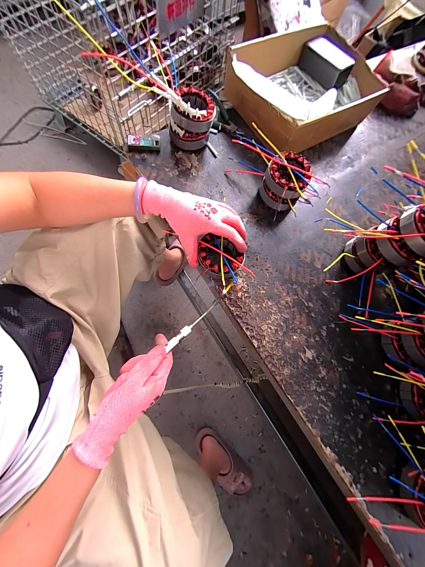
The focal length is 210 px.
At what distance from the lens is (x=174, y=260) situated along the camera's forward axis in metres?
0.737

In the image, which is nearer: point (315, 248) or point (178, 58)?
point (315, 248)

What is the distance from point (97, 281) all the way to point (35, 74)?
1.194 meters

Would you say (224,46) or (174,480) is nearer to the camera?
(174,480)

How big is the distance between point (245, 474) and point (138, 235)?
85.5 cm

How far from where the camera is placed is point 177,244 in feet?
2.518

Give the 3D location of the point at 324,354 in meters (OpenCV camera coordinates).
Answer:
(0.205, 0.130, 0.395)

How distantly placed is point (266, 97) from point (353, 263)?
0.373 meters

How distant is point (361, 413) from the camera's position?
0.373 meters

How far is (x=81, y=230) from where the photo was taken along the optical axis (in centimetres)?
36.4

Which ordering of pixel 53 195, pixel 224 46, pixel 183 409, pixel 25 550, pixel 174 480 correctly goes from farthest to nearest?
pixel 224 46
pixel 183 409
pixel 174 480
pixel 53 195
pixel 25 550

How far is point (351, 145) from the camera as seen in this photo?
0.558 meters

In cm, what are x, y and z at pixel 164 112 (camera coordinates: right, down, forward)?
(-23.1, -81.3, 102.0)

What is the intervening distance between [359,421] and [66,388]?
0.497 meters

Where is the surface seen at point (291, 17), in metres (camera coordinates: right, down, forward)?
(0.313, -1.058, 0.854)

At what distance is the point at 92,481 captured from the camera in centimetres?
24.5

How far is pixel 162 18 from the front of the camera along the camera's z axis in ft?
2.412

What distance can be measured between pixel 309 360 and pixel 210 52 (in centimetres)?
137.4

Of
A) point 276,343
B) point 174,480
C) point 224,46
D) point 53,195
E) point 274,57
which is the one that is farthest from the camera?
point 224,46

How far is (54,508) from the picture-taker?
230 mm

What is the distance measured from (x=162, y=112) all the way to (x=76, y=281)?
1.021 meters

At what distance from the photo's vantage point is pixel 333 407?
36.9 cm

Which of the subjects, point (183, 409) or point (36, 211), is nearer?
point (36, 211)
